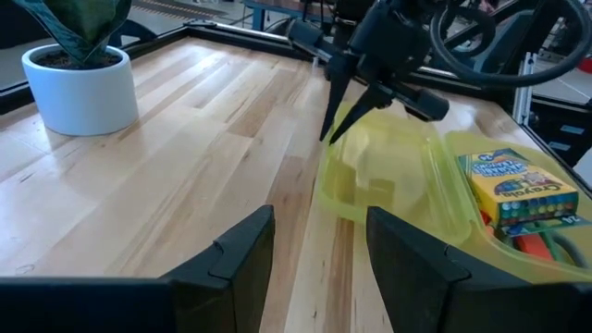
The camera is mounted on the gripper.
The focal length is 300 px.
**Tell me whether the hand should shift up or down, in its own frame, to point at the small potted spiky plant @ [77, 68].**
up

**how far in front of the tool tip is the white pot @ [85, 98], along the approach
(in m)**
approximately 0.215 m

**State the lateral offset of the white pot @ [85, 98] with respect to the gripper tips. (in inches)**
left by 9.1 in

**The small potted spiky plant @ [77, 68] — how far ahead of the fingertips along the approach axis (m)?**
approximately 0.224 m

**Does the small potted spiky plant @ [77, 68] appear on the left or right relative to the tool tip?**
left

